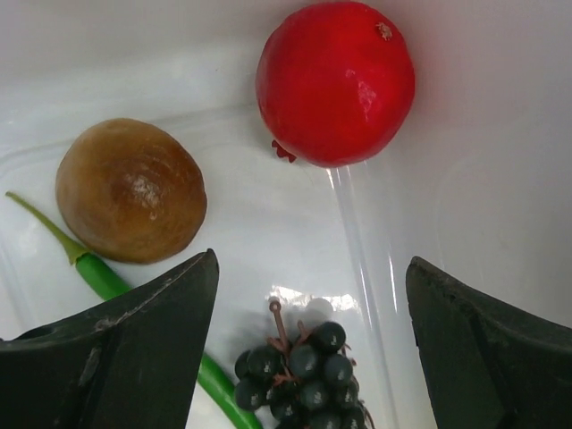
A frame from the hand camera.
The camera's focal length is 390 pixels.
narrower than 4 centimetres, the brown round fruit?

no

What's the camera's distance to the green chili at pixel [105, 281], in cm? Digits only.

20.9

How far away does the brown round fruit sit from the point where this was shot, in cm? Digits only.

18.5

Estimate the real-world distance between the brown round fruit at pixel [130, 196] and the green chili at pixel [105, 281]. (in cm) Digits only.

5.7

